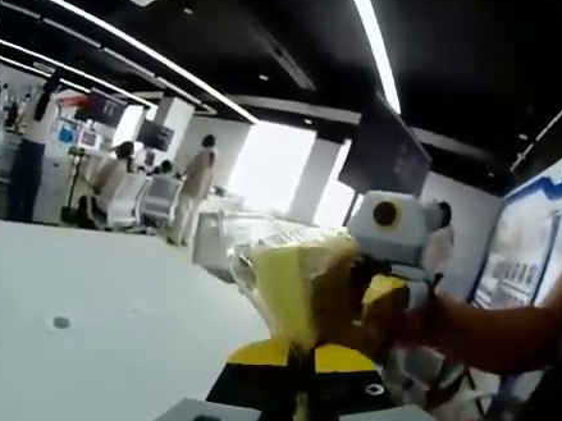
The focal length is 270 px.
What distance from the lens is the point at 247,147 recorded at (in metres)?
4.181

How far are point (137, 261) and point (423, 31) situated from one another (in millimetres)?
2166

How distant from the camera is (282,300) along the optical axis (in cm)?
11.2

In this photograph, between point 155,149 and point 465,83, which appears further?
point 155,149

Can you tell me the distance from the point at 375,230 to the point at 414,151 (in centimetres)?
89.3

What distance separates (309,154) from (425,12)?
8.458 feet

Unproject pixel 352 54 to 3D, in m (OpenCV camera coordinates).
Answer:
(0.651, -1.474, 2.184)

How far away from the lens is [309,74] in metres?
2.752

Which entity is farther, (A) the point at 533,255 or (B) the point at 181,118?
(B) the point at 181,118

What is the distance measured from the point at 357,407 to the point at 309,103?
11.121 feet

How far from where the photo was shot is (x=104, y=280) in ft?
1.912

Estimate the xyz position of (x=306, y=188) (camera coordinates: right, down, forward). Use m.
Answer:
(0.345, -0.293, 3.652)

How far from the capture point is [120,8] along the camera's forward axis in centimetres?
226.2

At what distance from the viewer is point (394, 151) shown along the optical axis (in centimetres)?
91.5

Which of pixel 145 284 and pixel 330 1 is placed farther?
pixel 330 1

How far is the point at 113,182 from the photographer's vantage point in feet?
6.688

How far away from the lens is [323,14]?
1.799 meters

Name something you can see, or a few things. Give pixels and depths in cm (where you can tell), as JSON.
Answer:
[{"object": "translucent yellow silicone block", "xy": [292, 285], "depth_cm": 11.2}, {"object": "white table", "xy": [33, 378]}]
